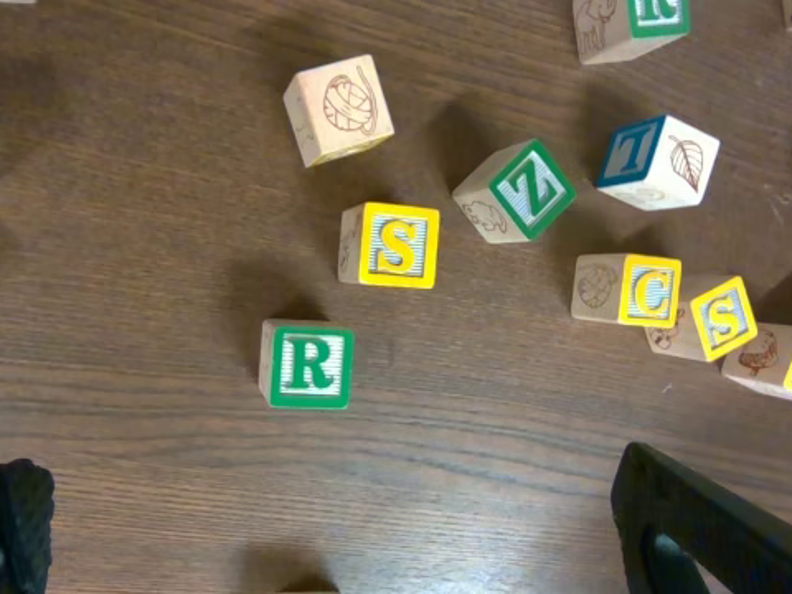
What's the move from fingertips to the yellow cube at [390, 231], per gripper axis? A rough figure will do. Answer: 0.03 meters right; 0.01 meters up; 0.12 meters forward
how far from the small green-faced cube at [306, 347] are the gripper tips right now
A rough figure will do. Answer: 0.10 meters
